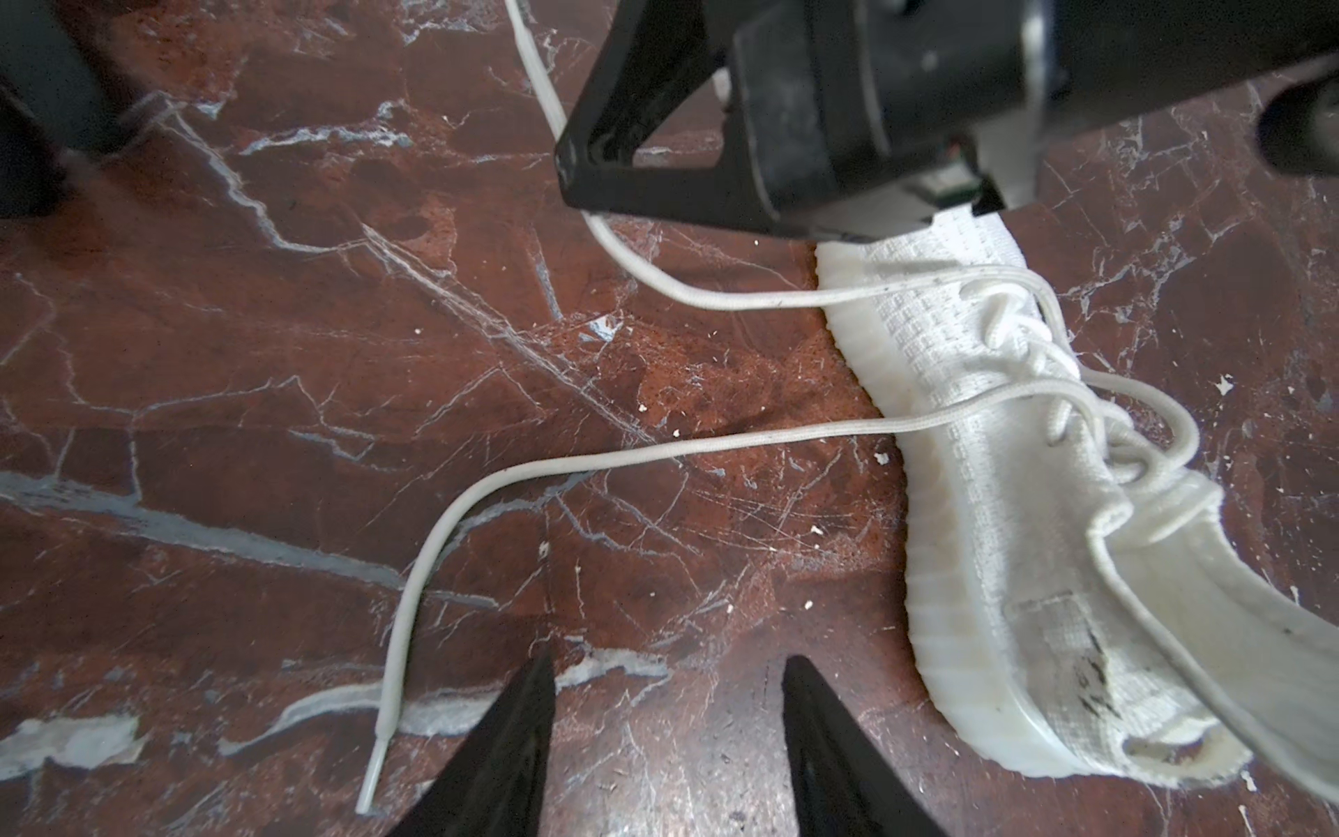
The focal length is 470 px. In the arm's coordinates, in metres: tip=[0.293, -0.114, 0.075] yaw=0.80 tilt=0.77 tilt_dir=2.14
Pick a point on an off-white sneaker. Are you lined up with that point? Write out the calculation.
Off-white sneaker: at (1104, 643)
Going straight down, the gripper lands at: (617, 637)
Error right in the image ≈ 0.118 m
Error up in the image ≈ 0.003 m
Image right, in the arm's axes = (cos(yaw), sin(yaw)) = (cos(0.80), sin(0.80)) = (0.697, 0.717)
Image up, in the arm's axes = (-sin(yaw), cos(yaw)) = (-0.717, 0.697)
Move = error right * image right + error up * image up = 0.118 * (0.697, 0.717) + 0.003 * (-0.717, 0.697) = (0.080, 0.087) m
Target = tip + move = (0.293, -0.114) + (0.080, 0.087) = (0.373, -0.027) m
Distance to move = sqrt(0.080^2 + 0.087^2) = 0.118 m
Lined up (within 0.02 m)? 0.118 >= 0.02, so no
